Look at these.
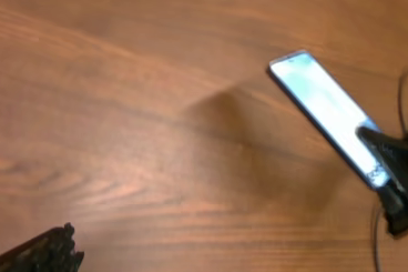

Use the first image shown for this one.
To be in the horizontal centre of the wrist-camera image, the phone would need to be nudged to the left.
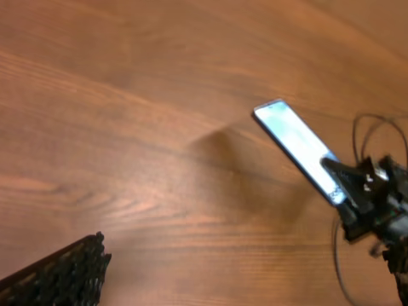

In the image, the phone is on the right.
